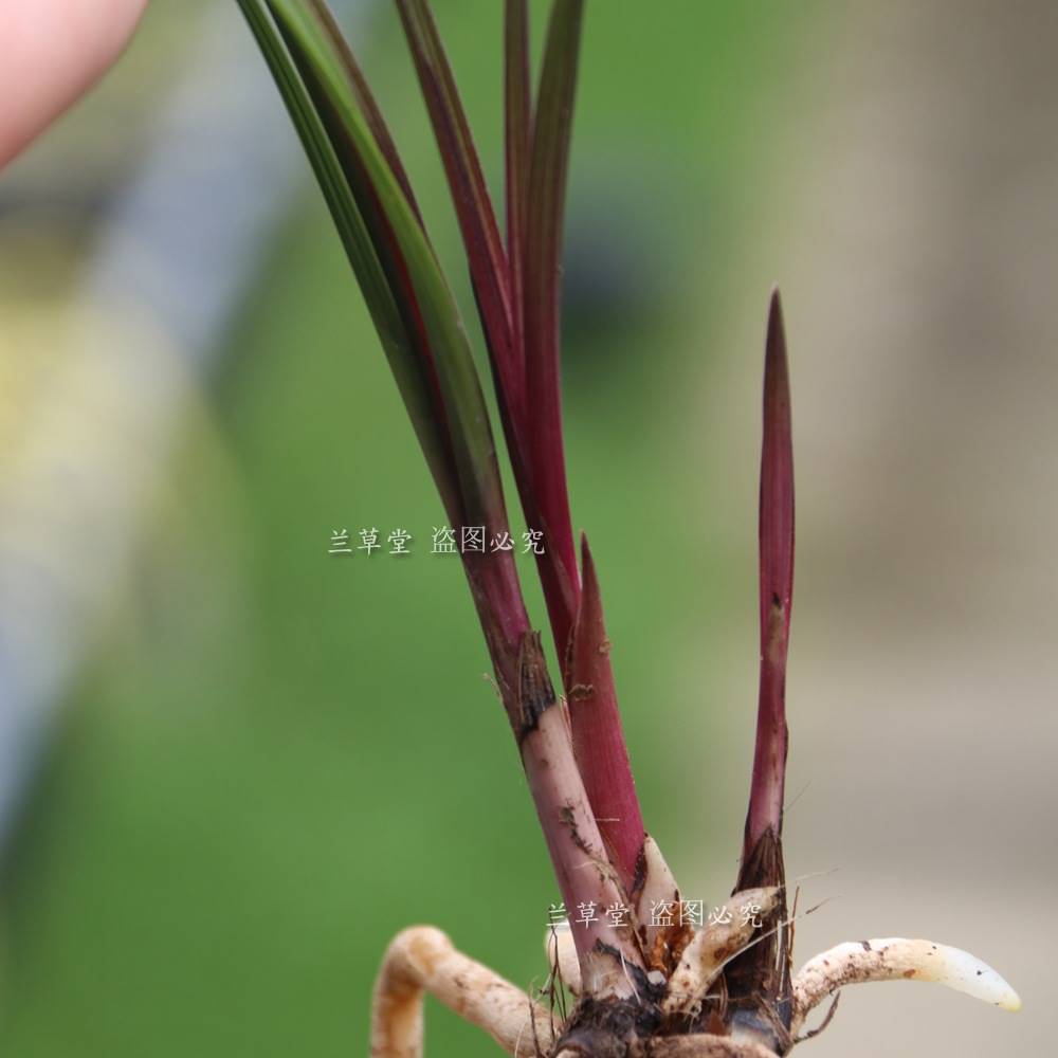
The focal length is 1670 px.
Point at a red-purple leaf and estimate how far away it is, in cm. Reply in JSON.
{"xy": [767, 782], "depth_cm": 15.3}
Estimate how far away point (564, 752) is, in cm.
15.1
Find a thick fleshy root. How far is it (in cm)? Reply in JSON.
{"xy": [896, 968], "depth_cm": 16.6}
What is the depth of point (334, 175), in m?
0.14
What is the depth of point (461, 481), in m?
0.15
